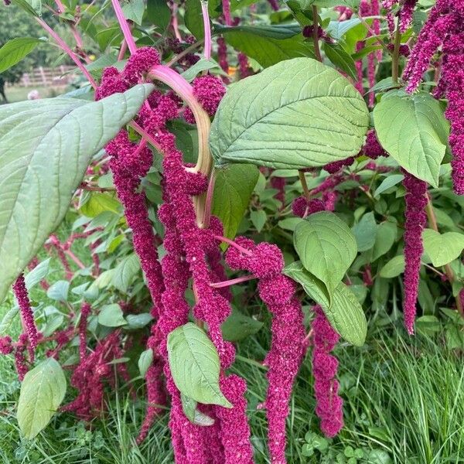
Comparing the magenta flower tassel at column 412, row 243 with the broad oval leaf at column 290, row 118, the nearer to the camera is the broad oval leaf.
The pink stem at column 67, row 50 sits 77.9 cm from the camera.
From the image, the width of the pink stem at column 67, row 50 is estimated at 0.6 cm.
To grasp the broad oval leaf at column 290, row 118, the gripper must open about 9.5 cm.
